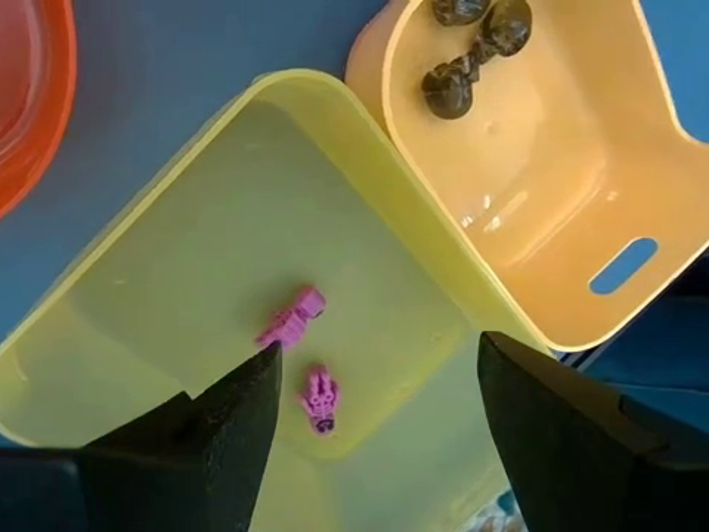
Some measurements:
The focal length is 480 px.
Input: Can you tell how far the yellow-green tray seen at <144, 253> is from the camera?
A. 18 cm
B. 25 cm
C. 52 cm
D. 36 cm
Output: A.
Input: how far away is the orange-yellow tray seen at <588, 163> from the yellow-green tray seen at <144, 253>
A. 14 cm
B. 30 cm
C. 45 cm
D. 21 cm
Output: D.
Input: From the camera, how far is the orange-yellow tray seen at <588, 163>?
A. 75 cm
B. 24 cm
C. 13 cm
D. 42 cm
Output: B.
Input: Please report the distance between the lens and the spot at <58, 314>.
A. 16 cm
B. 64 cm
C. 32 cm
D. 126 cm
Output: A.
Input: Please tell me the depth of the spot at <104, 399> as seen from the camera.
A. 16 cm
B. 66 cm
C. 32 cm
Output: A.
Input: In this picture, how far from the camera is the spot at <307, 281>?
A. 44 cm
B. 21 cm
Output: B.
